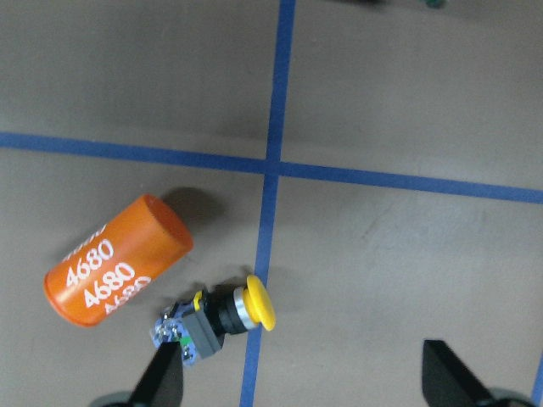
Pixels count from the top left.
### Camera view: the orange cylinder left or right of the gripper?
Left

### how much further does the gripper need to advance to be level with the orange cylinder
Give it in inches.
2.6 inches

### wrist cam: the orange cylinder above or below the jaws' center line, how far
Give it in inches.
0.8 inches up

